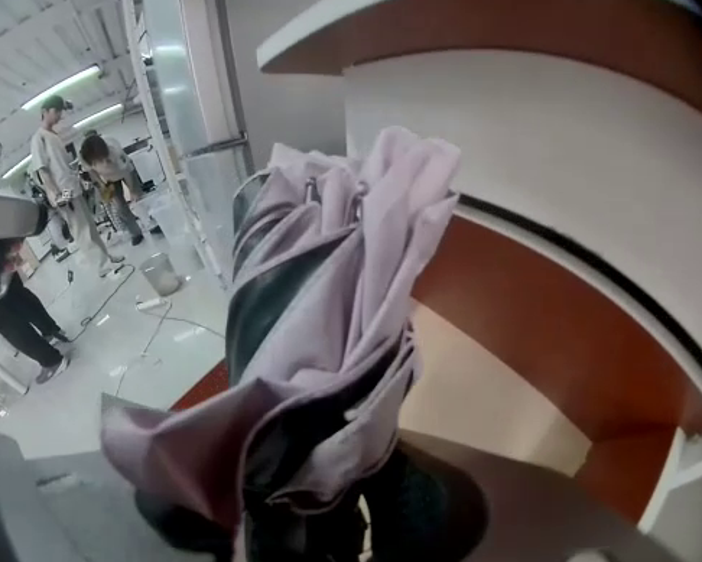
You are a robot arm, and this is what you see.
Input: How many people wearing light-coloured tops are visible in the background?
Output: Two people
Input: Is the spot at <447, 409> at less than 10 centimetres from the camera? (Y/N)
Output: N
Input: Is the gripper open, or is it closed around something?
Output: The gripper appears to be closed around the bundle of fabric.
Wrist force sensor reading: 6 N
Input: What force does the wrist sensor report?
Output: 6 N
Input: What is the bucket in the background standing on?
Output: The pale, glossy floor
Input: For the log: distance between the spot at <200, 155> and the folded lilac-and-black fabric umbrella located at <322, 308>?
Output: A straight line from the spot at <200, 155> to the folded lilac-and-black fabric umbrella located at <322, 308> would be 37.7 centimetres long.
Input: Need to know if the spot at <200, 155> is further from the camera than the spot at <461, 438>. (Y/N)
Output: Y
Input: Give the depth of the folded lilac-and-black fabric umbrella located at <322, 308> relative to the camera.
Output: In this image, the depth of the folded lilac-and-black fabric umbrella located at <322, 308> is roughly 6.0 centimetres.
